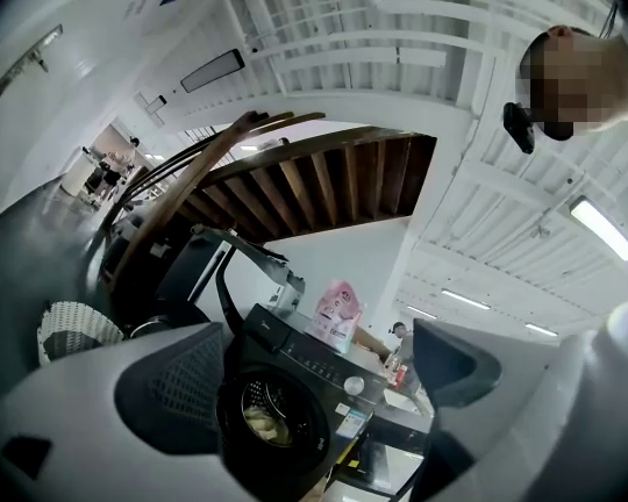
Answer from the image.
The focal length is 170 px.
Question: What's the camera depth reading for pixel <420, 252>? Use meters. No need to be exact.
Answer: Approx. 2.7 m.

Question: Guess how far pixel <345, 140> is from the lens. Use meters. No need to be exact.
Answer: Approx. 1.2 m.

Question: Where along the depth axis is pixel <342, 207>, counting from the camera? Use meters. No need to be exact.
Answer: Approx. 2.1 m.

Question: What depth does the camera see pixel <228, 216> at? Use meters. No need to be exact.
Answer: Approx. 2.0 m.

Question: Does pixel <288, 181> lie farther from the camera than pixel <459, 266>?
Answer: No.

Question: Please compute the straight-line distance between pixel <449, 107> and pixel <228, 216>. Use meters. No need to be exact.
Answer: Approx. 2.3 m.

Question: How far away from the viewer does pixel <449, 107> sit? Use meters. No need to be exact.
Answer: Approx. 0.7 m.

